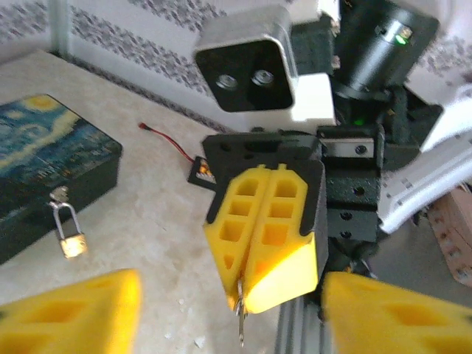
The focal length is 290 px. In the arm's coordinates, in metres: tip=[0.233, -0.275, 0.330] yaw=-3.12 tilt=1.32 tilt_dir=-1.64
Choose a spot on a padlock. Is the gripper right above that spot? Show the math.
Padlock: pixel (71, 239)
Spot straight below the gripper: below the picture
Error right in the picture ≈ -0.127 m
Error up in the picture ≈ 0.188 m
Picture right, in the arm's axes = (cos(yaw), sin(yaw)) = (cos(-3.12), sin(-3.12)) = (-1.000, -0.022)
Picture up, in the arm's axes = (-sin(yaw), cos(yaw)) = (0.022, -1.000)
Move = error right * picture right + error up * picture up = -0.127 * (-1.000, -0.022) + 0.188 * (0.022, -1.000) = (0.131, -0.185) m
Goal = tip + move = (0.233, -0.275) + (0.131, -0.185) = (0.364, -0.460) m
Distance to move = sqrt(0.131^2 + (-0.185)^2) = 0.227 m
Lined up (within 0.02 m)? 0.227 >= 0.02, so no
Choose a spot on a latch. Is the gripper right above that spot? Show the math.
Latch: pixel (58, 197)
Spot straight below the gripper: below the picture
Error right in the picture ≈ -0.153 m
Error up in the picture ≈ 0.214 m
Picture right, in the arm's axes = (cos(yaw), sin(yaw)) = (cos(-3.12), sin(-3.12)) = (-1.000, -0.022)
Picture up, in the arm's axes = (-sin(yaw), cos(yaw)) = (0.022, -1.000)
Move = error right * picture right + error up * picture up = -0.153 * (-1.000, -0.022) + 0.214 * (0.022, -1.000) = (0.158, -0.211) m
Goal = tip + move = (0.233, -0.275) + (0.158, -0.211) = (0.391, -0.486) m
Distance to move = sqrt(0.158^2 + (-0.211)^2) = 0.264 m
Lined up (within 0.02 m)? 0.264 >= 0.02, so no
